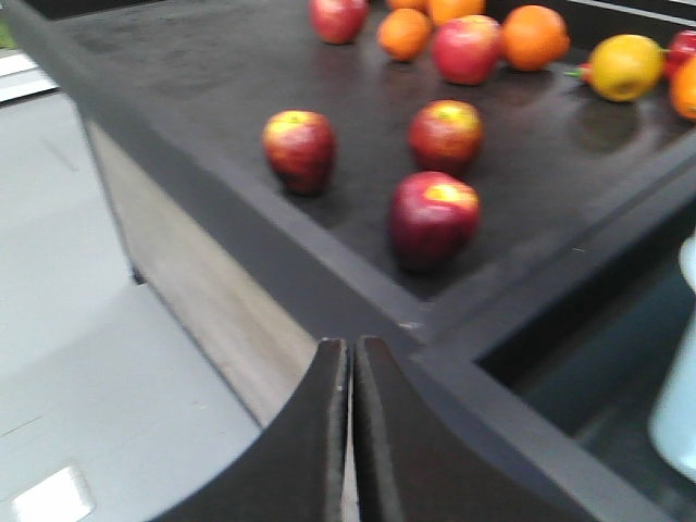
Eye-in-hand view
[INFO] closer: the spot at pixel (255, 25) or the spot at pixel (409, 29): the spot at pixel (409, 29)
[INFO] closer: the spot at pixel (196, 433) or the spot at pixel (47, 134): the spot at pixel (196, 433)
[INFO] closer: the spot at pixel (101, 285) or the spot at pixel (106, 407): the spot at pixel (106, 407)
